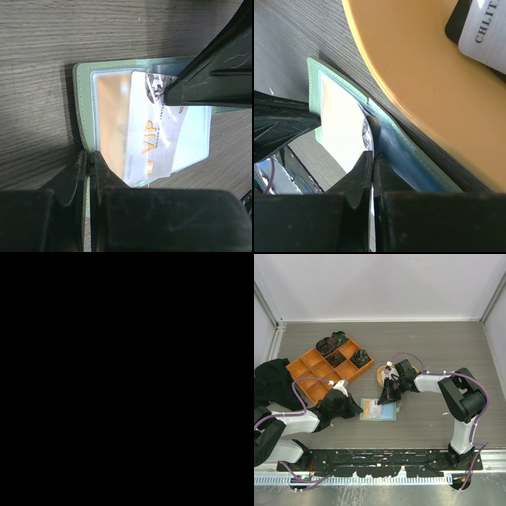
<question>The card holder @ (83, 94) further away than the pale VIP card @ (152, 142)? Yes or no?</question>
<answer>No</answer>
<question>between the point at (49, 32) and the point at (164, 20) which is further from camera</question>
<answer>The point at (164, 20)</answer>
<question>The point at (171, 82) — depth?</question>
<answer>185 mm</answer>
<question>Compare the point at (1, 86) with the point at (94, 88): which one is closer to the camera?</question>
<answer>The point at (1, 86)</answer>
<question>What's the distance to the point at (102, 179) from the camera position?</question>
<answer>92 mm</answer>
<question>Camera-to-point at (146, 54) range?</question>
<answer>178 mm</answer>
